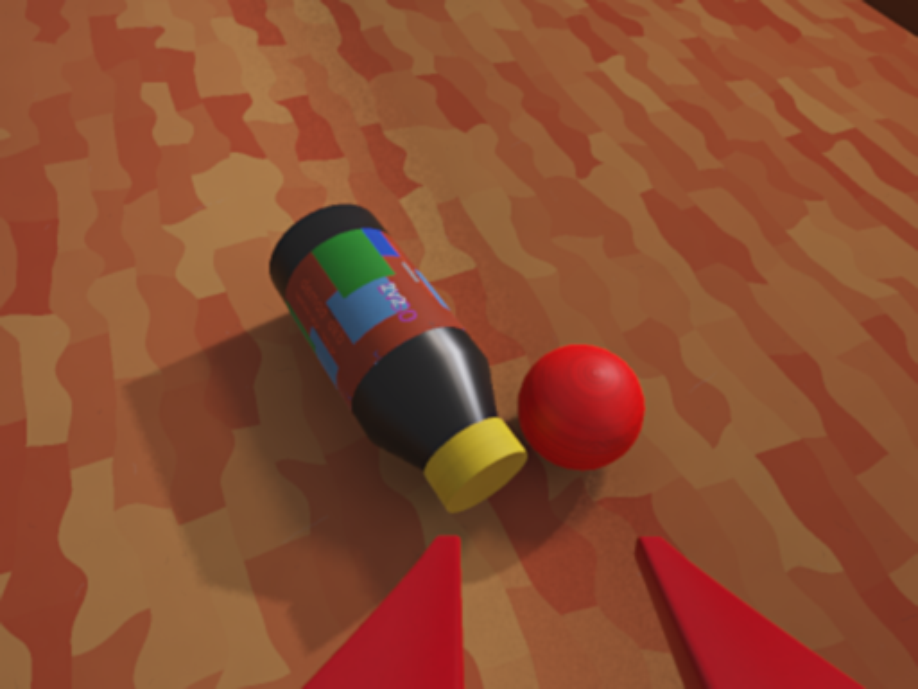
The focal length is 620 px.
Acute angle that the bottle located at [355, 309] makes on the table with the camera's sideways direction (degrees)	57
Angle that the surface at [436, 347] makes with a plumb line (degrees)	81
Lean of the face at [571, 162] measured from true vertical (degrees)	90
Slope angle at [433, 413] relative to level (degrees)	35
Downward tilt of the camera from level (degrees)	54
